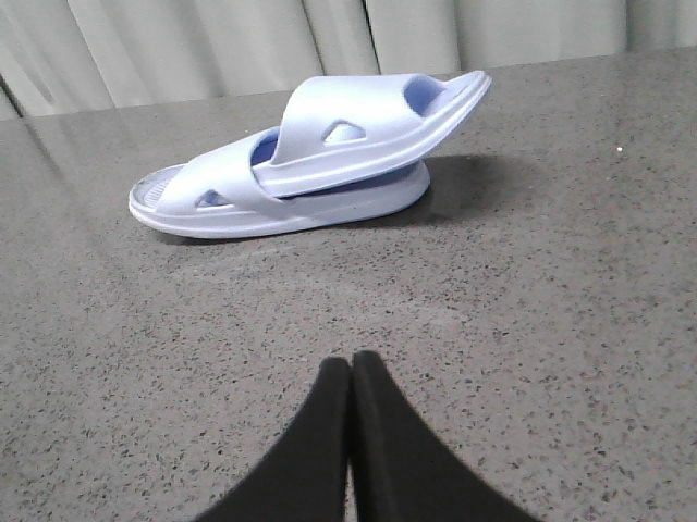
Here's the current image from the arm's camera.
(1) What is the distance between the camera and the point at (x=644, y=21)?
Solution: 52.4 cm
(2) What is the distance between the camera and the point at (x=626, y=145)?
Solution: 39.5 cm
(3) What is the distance between the camera and the point at (x=673, y=397)?
Solution: 22.3 cm
